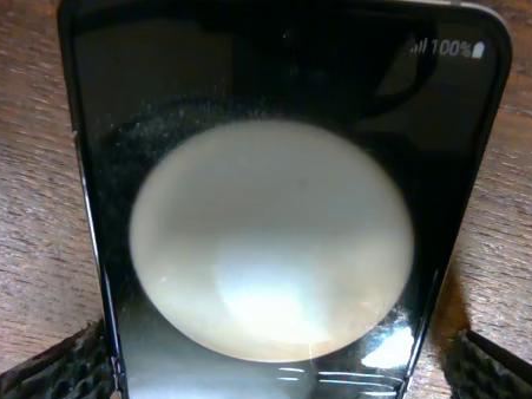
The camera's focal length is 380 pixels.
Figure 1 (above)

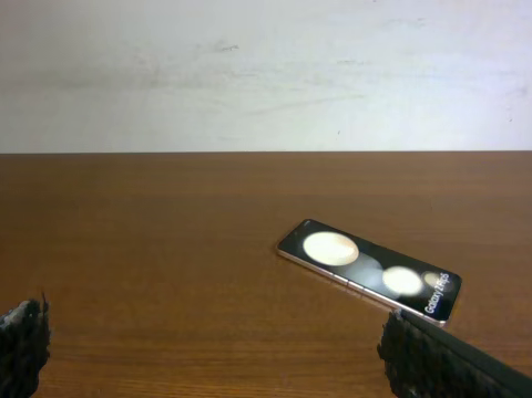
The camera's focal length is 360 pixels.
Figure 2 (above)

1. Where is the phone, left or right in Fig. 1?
right
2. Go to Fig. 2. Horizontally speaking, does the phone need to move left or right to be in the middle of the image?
left
